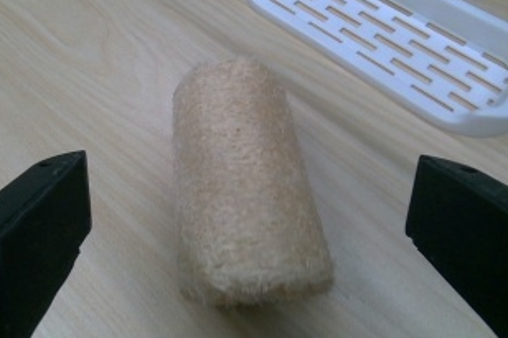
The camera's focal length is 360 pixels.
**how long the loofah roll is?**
Somewhere around 78 millimeters.

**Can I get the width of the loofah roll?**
Maybe 43 millimeters.

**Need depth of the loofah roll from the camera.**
The camera is 105 millimeters from the loofah roll.

